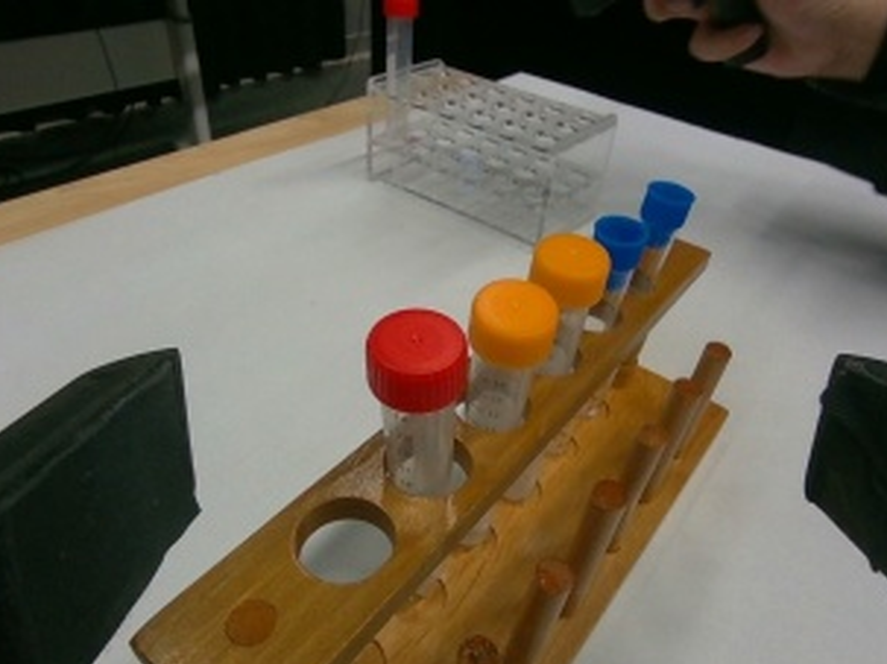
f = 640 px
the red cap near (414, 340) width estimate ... 1.9 centimeters
